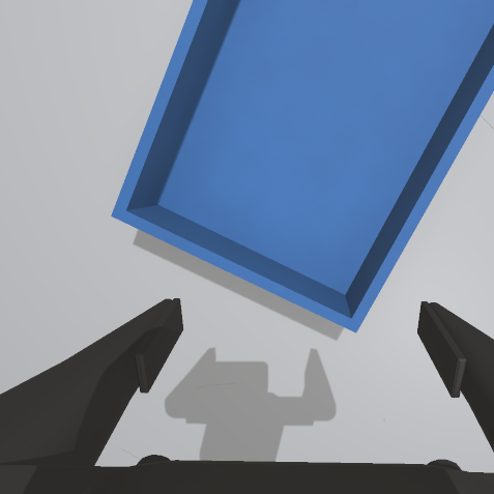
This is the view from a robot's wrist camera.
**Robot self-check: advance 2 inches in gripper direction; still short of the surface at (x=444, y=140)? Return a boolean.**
true

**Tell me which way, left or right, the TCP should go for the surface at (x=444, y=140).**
right

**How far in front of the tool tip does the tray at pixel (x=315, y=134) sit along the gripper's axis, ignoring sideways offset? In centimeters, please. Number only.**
17.5

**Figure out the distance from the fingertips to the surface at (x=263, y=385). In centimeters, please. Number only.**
21.9

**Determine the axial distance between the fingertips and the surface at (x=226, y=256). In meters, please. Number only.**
0.125

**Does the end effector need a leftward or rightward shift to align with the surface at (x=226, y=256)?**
left

